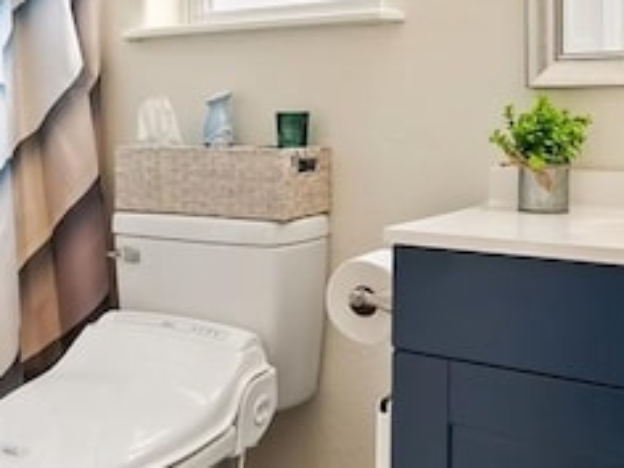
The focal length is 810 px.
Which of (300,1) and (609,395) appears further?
(300,1)

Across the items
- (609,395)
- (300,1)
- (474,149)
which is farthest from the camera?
(300,1)

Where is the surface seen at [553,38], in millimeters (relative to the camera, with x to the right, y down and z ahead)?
(408, -338, 1388)

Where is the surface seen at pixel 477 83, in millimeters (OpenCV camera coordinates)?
(293, -276, 1464)

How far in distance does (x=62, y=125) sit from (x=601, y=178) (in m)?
1.09

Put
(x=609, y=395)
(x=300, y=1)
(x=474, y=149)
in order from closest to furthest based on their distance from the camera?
(x=609, y=395), (x=474, y=149), (x=300, y=1)

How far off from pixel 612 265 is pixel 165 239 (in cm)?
88

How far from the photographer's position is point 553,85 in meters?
1.39

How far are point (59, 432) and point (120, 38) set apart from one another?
975 millimetres

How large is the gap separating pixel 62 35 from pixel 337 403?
96 centimetres

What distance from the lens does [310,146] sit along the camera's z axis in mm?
1616

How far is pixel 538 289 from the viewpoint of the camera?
1026mm

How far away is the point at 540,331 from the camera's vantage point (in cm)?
103

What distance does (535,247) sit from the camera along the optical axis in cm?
101

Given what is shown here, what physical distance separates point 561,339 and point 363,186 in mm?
645

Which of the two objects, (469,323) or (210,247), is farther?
(210,247)

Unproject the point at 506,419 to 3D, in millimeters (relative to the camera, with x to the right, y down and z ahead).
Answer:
(234, 220, 1063)

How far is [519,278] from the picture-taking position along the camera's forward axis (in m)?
1.03

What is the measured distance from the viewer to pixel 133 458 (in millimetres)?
1176

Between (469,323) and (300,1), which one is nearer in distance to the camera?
(469,323)

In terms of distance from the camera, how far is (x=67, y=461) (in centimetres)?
115

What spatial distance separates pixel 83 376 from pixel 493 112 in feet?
2.81

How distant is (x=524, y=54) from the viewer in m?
1.42
